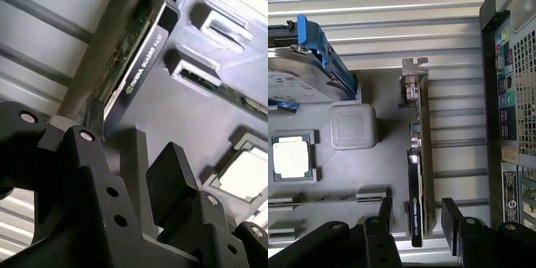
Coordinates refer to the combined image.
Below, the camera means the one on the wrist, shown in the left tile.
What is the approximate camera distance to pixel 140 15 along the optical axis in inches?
7.73

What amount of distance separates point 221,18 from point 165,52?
0.160 ft

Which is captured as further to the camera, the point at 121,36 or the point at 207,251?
the point at 121,36

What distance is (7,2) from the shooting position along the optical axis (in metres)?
0.239

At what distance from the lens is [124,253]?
68 mm

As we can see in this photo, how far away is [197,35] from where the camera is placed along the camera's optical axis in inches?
9.92

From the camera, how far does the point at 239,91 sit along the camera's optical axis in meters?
0.274

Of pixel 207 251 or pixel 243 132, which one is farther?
pixel 243 132

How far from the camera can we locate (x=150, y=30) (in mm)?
178

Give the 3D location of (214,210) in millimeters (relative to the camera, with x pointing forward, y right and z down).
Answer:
(119, 28, 27)

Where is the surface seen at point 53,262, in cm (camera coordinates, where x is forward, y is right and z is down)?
(6.7, -1.7, 2.6)

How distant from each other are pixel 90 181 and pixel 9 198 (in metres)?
0.275

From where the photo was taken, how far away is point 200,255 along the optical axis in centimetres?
9.5

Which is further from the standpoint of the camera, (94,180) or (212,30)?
(212,30)

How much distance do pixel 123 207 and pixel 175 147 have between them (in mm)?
77

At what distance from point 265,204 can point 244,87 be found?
0.136 meters

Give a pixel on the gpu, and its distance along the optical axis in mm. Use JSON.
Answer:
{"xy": [140, 47], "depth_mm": 181}

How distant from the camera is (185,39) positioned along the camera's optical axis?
25.3 centimetres
